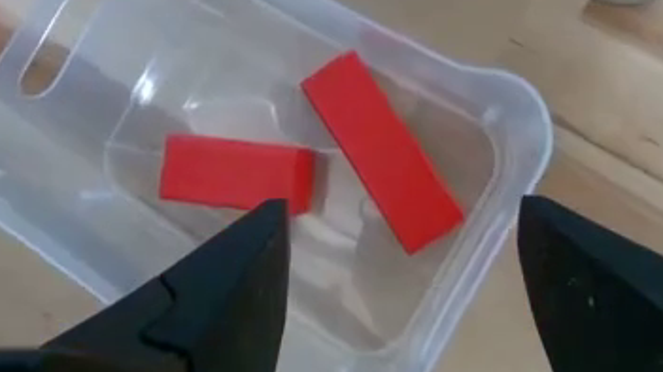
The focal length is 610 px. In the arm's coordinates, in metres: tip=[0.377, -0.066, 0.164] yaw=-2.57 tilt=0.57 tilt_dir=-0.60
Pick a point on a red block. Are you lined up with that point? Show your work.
Red block: pixel (424, 212)
Going straight down, the gripper lands at: (465, 217)
Gap right in the picture ≈ -0.016 m
Gap up in the picture ≈ 0.002 m
Picture right, in the arm's axes = (cos(yaw), sin(yaw)) = (cos(-2.57), sin(-2.57)) = (-0.841, -0.541)
Picture up, in the arm's axes = (-sin(yaw), cos(yaw)) = (0.541, -0.841)
Move = gap right · picture right + gap up · picture up = -0.016 · (-0.841, -0.541) + 0.002 · (0.541, -0.841) = (0.015, 0.007) m
New position = tip + move = (0.377, -0.066) + (0.015, 0.007) = (0.392, -0.059) m
Length of the move = √(0.015² + 0.007²) = 0.017 m
Lined up (within 0.02 m)? 0.017 < 0.02, so yes
